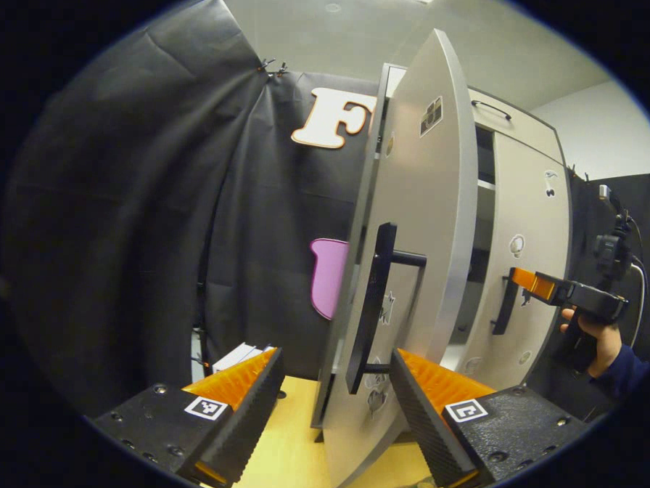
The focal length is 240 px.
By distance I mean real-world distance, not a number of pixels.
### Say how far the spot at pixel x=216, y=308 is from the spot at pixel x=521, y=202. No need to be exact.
approx. 80 centimetres

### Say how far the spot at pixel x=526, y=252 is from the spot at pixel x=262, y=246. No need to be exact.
approx. 67 centimetres

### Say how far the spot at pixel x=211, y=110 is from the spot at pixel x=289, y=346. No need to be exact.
approx. 78 centimetres

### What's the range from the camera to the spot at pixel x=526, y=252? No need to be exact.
approx. 35 centimetres

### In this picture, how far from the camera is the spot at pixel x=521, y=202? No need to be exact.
approx. 36 centimetres

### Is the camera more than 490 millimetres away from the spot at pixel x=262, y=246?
yes

